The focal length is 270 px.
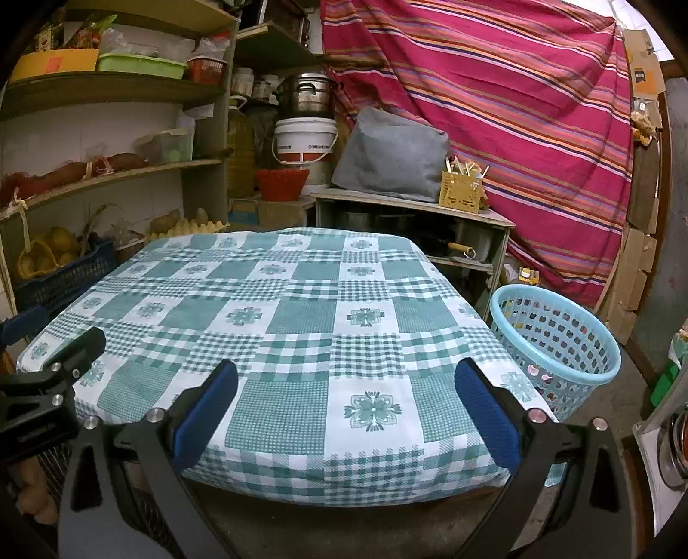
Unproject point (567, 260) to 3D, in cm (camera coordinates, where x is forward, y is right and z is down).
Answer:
(108.0, 123.4, -12.0)

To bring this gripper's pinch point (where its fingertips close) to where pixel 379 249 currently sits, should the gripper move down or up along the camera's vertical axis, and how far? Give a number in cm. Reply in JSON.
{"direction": "up", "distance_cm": 11.1}

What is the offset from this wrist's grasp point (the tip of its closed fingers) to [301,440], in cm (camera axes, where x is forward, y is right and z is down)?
(5.1, -3.6, 8.8)

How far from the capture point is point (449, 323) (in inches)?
12.99

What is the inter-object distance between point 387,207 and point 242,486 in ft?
3.58

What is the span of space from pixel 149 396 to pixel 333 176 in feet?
3.82

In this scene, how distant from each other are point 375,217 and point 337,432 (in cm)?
101.2

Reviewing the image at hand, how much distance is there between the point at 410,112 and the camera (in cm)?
107.1

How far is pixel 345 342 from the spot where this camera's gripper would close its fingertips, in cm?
17.0

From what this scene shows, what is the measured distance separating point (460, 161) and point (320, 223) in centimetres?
73.1

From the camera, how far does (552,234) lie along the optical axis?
1.06m

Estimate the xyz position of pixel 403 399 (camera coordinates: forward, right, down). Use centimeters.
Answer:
(22.2, 5.4, 10.7)

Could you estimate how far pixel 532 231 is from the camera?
1.09m

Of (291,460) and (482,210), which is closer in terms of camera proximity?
(291,460)

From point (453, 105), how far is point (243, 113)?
1010mm

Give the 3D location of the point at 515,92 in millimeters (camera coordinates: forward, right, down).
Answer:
(849, 846, -942)

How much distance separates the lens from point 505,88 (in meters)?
0.86

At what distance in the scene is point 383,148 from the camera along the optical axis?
0.94 meters

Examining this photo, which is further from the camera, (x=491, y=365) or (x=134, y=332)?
(x=134, y=332)

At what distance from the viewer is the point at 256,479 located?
6.44 inches

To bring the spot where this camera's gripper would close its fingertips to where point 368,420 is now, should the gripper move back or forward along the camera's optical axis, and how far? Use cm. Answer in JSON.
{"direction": "forward", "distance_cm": 7.0}

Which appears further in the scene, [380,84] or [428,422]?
[380,84]

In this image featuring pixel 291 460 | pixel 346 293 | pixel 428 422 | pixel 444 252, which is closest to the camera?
pixel 291 460

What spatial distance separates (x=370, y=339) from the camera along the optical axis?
30.3 cm

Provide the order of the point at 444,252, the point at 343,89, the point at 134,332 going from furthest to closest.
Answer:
the point at 343,89
the point at 444,252
the point at 134,332

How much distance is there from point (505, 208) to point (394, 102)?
29.65 inches

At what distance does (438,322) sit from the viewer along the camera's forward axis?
0.33m
